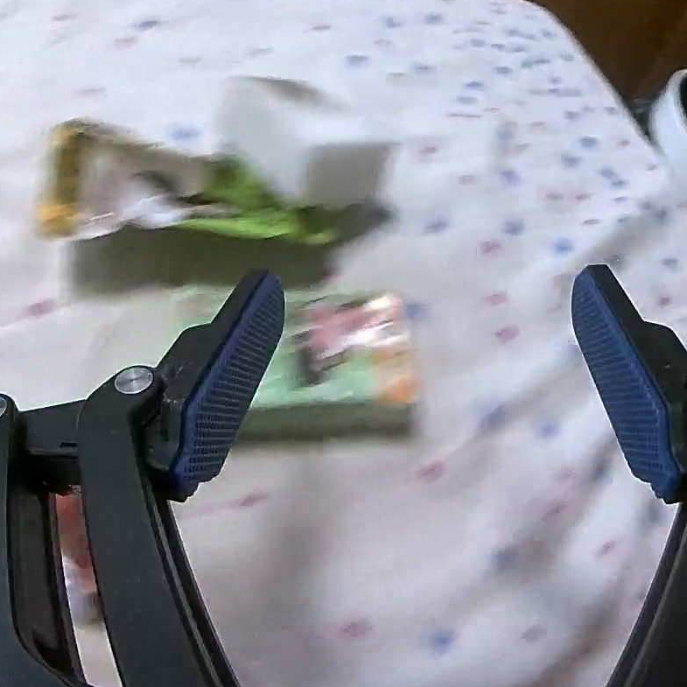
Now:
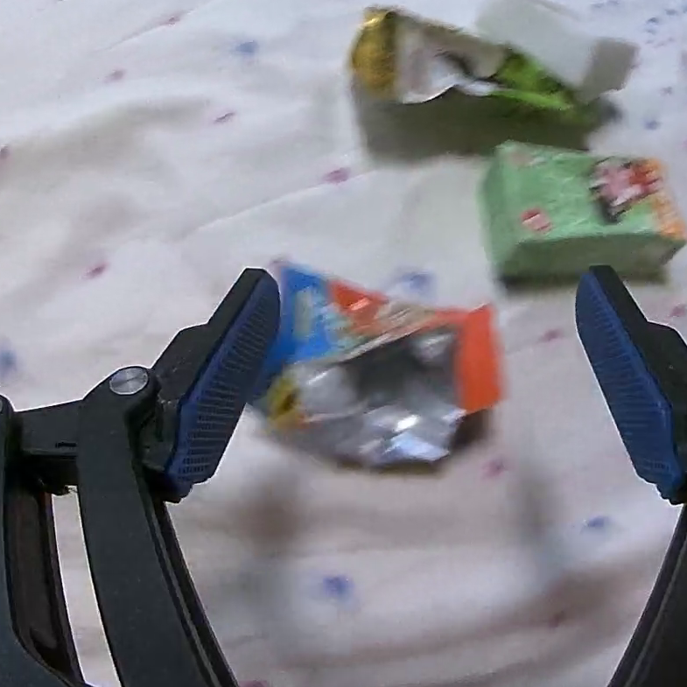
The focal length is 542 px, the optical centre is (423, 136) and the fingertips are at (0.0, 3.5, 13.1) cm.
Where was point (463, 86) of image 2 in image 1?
[145, 216]
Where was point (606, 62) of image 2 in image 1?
[336, 170]
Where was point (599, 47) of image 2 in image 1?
[317, 156]
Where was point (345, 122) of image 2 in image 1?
[54, 247]
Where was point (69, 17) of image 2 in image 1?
out of view
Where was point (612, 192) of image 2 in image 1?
[322, 342]
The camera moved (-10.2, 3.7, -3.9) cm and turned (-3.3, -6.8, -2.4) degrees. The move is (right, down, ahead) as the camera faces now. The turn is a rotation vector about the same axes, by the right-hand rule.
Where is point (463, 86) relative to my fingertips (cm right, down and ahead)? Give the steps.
Same point in image 1: (145, 216)
Lens distortion: too large to triangulate
Depth ≈ 23.6 cm
Right of the camera = (x - centre x) · depth / focal length = (463 - 423) · 23.6 / 542 = 1.7 cm
Down from the camera = (y - centre y) · depth / focal length = (86 - 136) · 23.6 / 542 = -2.2 cm
From the fingertips = (right, down, depth) - fingertips = (1.7, -2.2, 23.6) - (0.0, 3.5, 13.1) = (1.7, -5.7, 10.5) cm
Between the fingers? no
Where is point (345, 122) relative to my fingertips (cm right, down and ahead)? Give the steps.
Same point in image 1: (54, 247)
Lens distortion: too large to triangulate
Depth ≈ 25.2 cm
Right of the camera = (x - centre x) · depth / focal length = (345 - 423) · 25.2 / 542 = -3.6 cm
Down from the camera = (y - centre y) · depth / focal length = (122 - 136) · 25.2 / 542 = -0.7 cm
From the fingertips = (right, down, depth) - fingertips = (-3.6, -0.7, 25.2) - (0.0, 3.5, 13.1) = (-3.6, -4.2, 12.1) cm
Between the fingers? no
